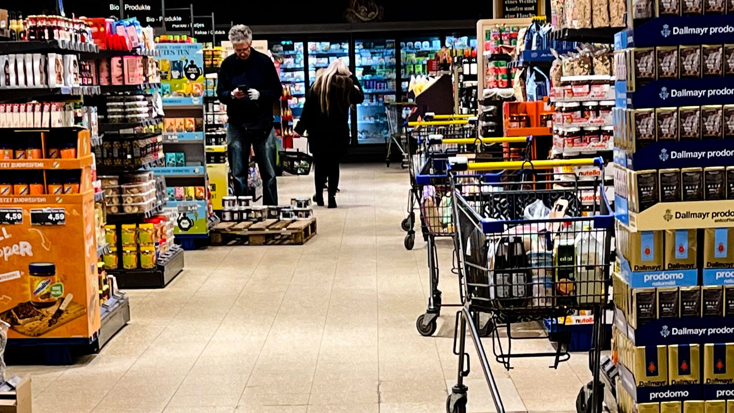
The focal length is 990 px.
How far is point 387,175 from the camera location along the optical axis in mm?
16031

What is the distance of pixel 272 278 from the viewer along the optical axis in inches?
303

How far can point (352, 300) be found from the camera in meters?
6.81

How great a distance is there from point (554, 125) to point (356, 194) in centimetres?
773

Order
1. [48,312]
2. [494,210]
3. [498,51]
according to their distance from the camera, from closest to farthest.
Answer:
[494,210] → [48,312] → [498,51]

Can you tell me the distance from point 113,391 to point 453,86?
8444 mm

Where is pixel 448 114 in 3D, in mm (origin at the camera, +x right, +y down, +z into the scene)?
(1037, -1173, 12555)

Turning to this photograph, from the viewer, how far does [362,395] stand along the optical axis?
15.3ft

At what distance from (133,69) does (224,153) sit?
3.51m

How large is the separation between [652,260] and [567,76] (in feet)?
7.90

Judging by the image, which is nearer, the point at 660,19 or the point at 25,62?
the point at 660,19

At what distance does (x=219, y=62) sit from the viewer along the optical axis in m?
11.4

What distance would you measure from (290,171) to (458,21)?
505 centimetres

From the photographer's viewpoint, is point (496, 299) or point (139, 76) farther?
point (139, 76)

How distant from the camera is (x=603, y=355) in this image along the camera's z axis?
464 centimetres

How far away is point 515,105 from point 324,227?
4.10m

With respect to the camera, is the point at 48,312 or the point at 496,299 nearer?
the point at 496,299

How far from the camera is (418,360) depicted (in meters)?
5.26

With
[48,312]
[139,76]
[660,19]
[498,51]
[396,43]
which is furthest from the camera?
[396,43]

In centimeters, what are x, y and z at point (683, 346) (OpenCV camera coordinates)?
(111, 49, 346)

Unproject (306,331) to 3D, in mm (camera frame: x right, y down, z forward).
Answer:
(-367, 754, 5953)

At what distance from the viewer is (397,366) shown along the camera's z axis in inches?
203

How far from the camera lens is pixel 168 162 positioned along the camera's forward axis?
360 inches
